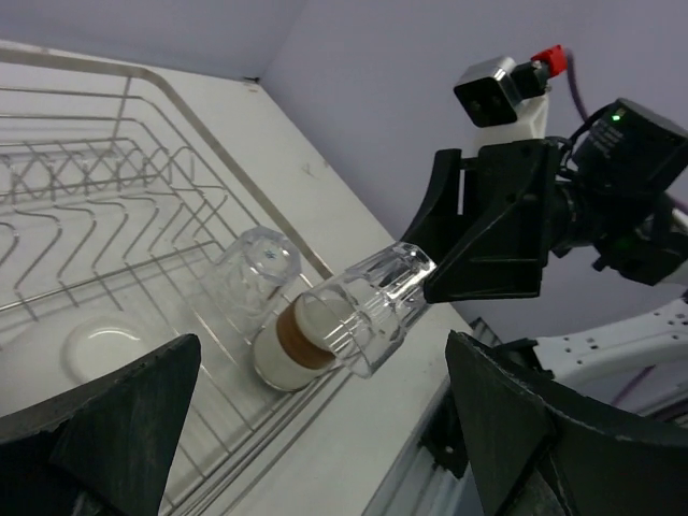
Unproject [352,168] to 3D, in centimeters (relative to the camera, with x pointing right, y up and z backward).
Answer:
(0.3, 20.5, -92.2)

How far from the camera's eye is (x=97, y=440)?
0.274 ft

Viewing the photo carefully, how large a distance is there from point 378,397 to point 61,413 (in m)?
0.492

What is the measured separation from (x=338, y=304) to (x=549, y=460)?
6.19 inches

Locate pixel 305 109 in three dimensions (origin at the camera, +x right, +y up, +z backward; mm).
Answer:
(-101, 343, -942)

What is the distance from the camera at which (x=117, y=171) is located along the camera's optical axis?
0.499 meters

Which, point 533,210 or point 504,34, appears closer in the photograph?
point 533,210

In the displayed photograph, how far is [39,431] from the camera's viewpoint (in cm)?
6.8

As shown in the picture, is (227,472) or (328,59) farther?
(328,59)

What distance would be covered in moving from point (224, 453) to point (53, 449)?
33.4 centimetres

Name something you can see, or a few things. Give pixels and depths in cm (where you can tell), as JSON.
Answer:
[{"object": "brown cup", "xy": [290, 349], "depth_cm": 38.5}, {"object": "glass", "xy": [371, 311]}]

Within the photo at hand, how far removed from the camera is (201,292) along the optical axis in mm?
466

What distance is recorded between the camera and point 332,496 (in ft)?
1.339

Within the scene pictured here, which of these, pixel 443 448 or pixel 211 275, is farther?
pixel 443 448

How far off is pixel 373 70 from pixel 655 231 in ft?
2.196

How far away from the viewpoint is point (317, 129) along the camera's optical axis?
3.085 feet

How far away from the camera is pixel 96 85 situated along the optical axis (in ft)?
1.885

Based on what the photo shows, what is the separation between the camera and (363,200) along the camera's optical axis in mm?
927
